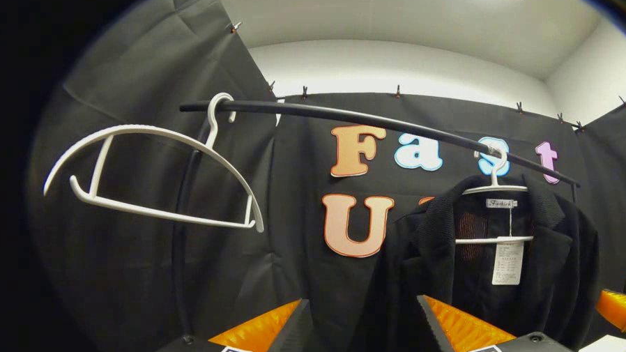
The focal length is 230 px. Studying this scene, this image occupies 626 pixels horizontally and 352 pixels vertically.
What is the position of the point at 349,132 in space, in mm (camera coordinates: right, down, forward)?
(184, -264, 1140)

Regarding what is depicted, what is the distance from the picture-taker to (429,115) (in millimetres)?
1058

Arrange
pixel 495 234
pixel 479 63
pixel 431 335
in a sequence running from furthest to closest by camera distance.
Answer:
pixel 479 63 > pixel 495 234 > pixel 431 335

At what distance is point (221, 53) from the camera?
2.259ft

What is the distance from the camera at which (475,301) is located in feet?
0.754

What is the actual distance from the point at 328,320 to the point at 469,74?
239.9 centimetres

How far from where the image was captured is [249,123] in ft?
3.470

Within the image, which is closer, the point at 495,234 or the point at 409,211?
the point at 495,234

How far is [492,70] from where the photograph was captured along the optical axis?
145.5cm

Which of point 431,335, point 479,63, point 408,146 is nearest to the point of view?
point 431,335

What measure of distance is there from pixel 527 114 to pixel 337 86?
52.20 inches

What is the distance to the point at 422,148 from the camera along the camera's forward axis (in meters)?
0.960

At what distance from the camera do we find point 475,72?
1486mm

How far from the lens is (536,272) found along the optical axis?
0.549ft

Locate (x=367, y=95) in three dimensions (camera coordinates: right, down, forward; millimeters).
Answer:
(302, -555, 1235)

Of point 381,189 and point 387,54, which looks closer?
point 381,189

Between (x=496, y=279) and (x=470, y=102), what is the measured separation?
4.109ft

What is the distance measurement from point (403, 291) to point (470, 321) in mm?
263

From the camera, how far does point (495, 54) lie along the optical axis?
1419 mm

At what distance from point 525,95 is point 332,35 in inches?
79.74

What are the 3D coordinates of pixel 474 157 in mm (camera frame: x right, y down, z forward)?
(741, -123, 842)

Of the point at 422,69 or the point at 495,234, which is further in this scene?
the point at 422,69

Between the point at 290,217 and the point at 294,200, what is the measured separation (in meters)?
0.100
